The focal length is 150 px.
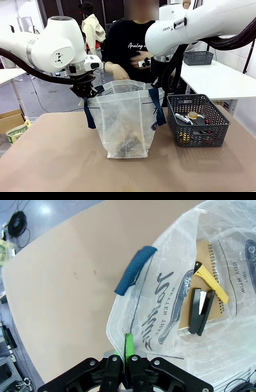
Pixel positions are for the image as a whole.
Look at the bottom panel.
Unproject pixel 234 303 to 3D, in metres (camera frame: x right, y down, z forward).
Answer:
(0.260, 0.010, 0.277)

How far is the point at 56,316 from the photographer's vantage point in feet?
1.254

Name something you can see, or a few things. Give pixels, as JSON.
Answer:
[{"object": "yellow cutter", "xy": [212, 282]}, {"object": "black stapler", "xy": [200, 310]}, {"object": "spiral notebook", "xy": [204, 256]}]

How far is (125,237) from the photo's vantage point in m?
0.351

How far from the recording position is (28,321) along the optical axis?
389mm

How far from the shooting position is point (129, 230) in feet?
1.144

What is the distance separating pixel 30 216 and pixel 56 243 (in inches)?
54.69

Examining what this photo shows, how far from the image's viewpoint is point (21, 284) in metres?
0.377

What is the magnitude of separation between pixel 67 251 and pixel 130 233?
17.6 cm

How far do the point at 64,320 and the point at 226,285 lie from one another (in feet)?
1.420

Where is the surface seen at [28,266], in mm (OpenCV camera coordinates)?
(-296, -101, 370)

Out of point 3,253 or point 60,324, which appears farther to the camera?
point 3,253

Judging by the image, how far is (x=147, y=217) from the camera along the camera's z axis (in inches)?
13.44

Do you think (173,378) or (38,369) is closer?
(173,378)

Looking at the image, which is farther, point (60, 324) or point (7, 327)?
point (7, 327)

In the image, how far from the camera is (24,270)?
37.2cm

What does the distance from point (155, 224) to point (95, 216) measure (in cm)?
16.6

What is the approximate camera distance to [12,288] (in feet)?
1.243
